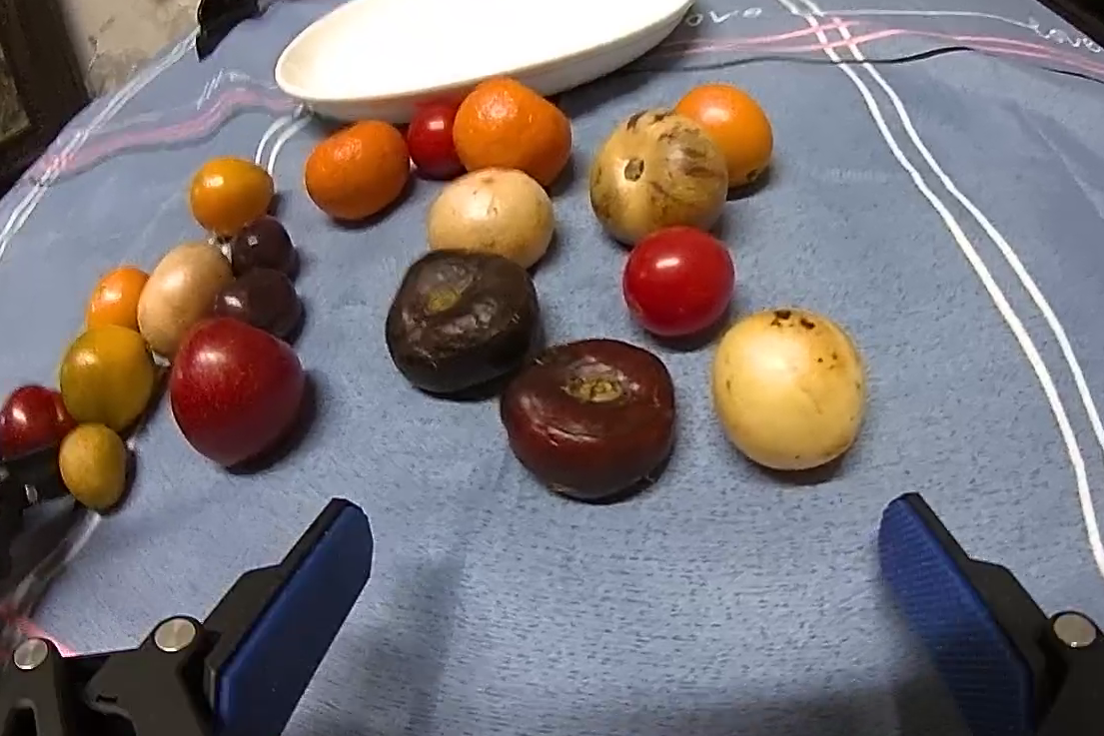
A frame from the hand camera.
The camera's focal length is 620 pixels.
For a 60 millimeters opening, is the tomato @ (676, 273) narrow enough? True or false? True.
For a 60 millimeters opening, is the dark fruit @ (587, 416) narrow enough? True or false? True.
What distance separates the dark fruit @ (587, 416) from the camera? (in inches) Approximately 5.4 inches.
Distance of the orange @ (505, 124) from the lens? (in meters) Approximately 0.205 meters.
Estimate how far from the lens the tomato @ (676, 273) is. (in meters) Approximately 0.161 meters.
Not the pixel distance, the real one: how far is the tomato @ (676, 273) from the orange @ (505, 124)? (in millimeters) Approximately 91 millimeters.
